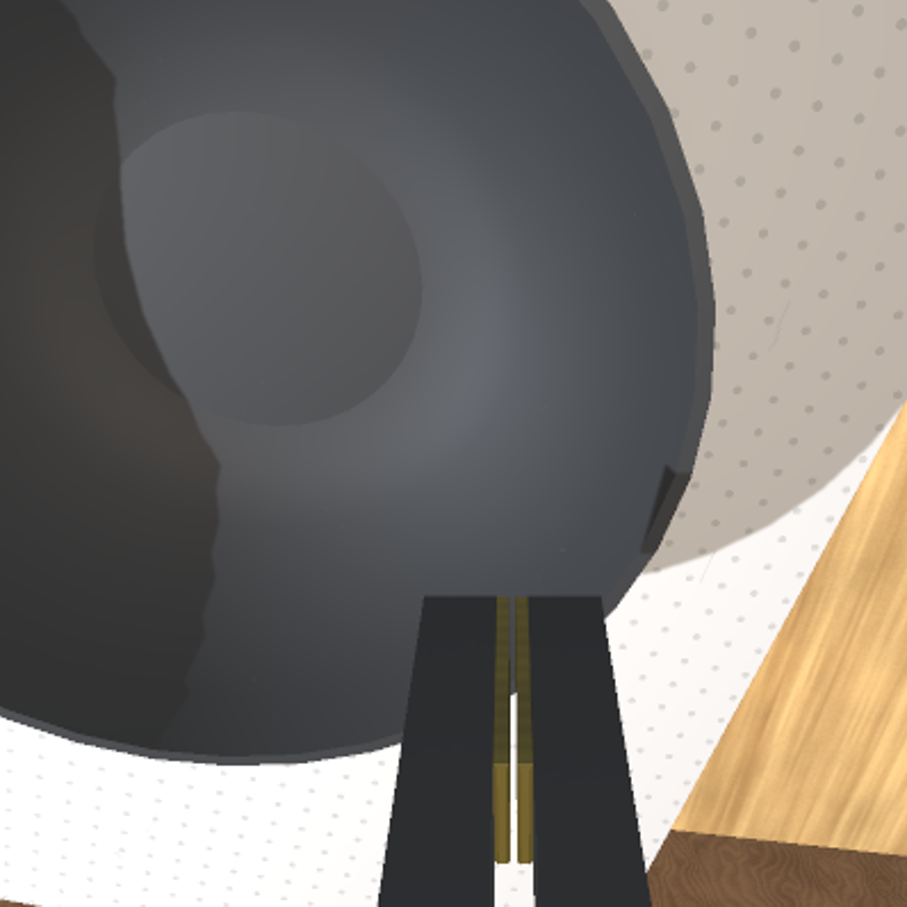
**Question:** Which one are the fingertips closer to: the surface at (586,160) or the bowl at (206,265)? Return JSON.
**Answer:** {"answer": "surface at (586,160)"}

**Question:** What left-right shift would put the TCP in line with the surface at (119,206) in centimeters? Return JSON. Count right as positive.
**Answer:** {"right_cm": -9.2}

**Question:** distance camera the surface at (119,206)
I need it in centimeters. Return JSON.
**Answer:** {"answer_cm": 18.2}

